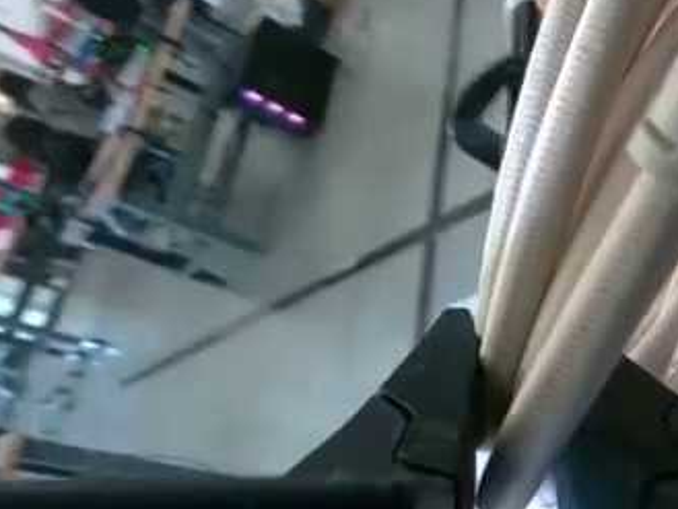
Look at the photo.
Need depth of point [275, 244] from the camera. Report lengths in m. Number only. 3.70
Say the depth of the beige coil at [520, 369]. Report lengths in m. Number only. 0.08
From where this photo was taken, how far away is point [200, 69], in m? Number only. 3.99
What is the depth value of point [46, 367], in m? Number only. 4.33
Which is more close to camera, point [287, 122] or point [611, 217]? point [611, 217]
